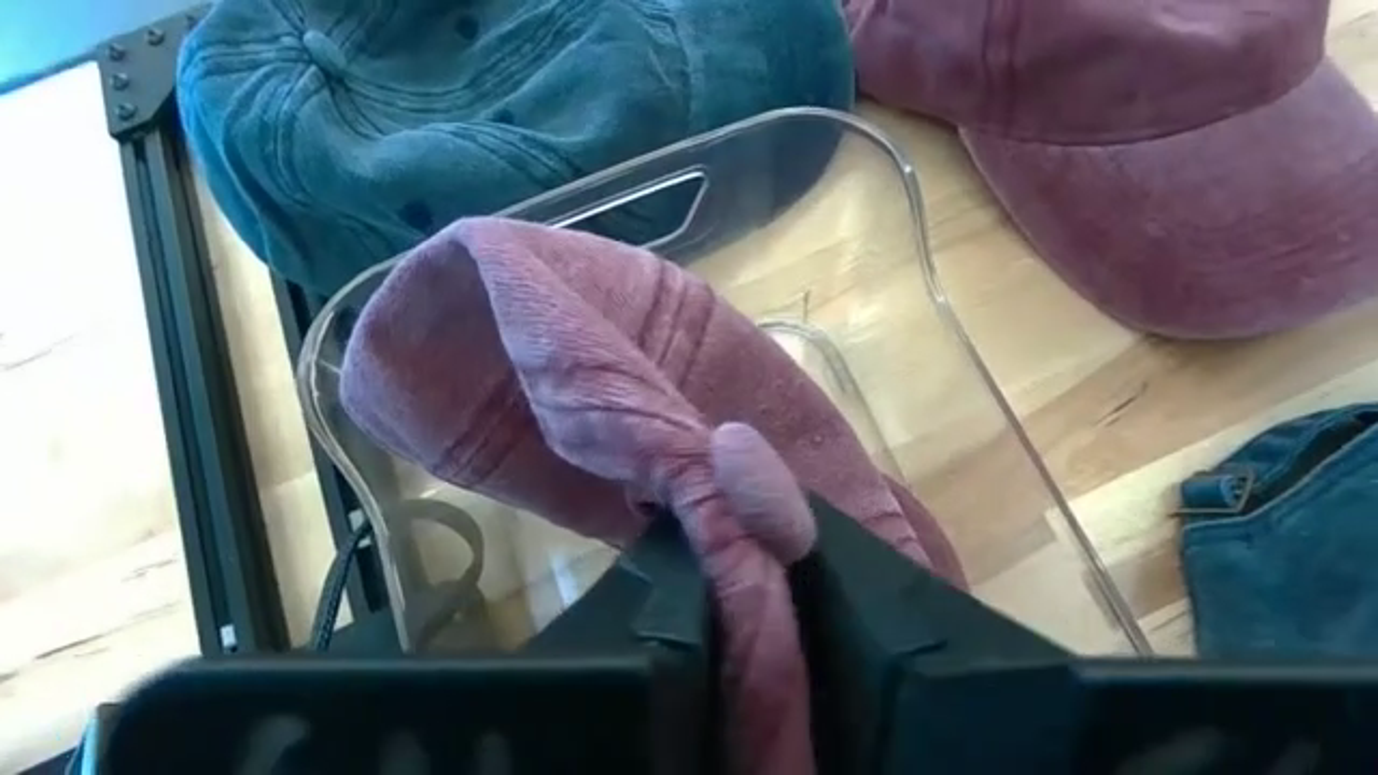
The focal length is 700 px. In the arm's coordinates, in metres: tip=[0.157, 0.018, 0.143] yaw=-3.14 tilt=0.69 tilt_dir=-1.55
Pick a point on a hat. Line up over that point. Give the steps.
Hat: at (1165, 121)
Where the gripper would land: (758, 515)
Offset right in the picture ~ 0.154 m
Offset up in the picture ~ 0.154 m
Picture right, in the arm's axes = (cos(yaw), sin(yaw)) = (cos(-3.14), sin(-3.14)) = (-1.000, -0.002)
Picture up, in the arm's axes = (-sin(yaw), cos(yaw)) = (0.002, -1.000)
Move = offset right * picture right + offset up * picture up = 0.154 * (-1.000, -0.002) + 0.154 * (0.002, -1.000) = (-0.154, -0.154) m
Goal = tip + move = (0.157, 0.018) + (-0.154, -0.154) = (0.003, -0.136) m
Distance to move = sqrt((-0.154)**2 + (-0.154)**2) = 0.218 m
Lined up before the move (within 0.02 m)? 0.218 >= 0.02, so no
